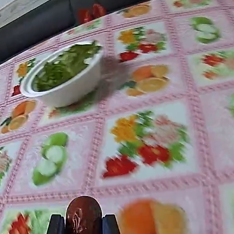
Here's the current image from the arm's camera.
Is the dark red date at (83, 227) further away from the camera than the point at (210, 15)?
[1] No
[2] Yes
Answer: [1] No
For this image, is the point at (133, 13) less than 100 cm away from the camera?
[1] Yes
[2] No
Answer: [1] Yes
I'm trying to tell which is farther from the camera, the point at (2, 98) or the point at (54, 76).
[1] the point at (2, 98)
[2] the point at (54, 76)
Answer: [1] the point at (2, 98)
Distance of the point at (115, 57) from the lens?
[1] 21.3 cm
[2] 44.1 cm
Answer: [2] 44.1 cm
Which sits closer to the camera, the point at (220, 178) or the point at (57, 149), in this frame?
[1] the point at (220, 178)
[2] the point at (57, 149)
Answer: [1] the point at (220, 178)
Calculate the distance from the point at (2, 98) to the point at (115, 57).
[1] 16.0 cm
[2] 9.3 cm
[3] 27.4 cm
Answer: [3] 27.4 cm
